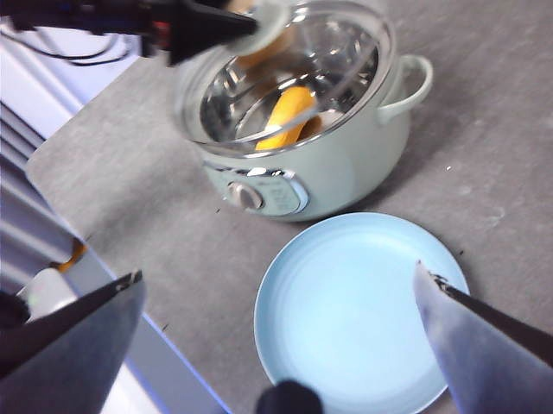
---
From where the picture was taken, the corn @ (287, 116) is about 45.4 centimetres away.
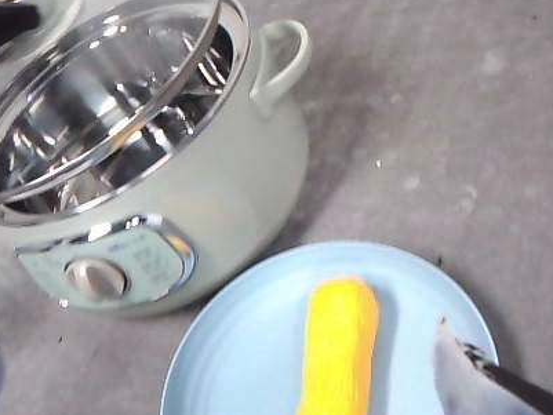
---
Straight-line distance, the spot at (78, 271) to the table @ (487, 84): 33.4 centimetres.
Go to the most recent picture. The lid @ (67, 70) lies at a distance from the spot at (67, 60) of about 0.9 centimetres.
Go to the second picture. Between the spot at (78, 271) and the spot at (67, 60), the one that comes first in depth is the spot at (78, 271).
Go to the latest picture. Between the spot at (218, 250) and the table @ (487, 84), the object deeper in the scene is the table @ (487, 84).
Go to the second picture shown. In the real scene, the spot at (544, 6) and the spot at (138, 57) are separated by 32.8 centimetres, point to point.
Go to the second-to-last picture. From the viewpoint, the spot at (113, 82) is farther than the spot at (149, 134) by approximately 14.9 centimetres.
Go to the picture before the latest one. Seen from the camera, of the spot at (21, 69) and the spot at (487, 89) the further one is the spot at (21, 69).
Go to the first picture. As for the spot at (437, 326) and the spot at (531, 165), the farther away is the spot at (531, 165).
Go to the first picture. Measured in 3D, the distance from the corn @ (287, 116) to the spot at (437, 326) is 36.7 centimetres.
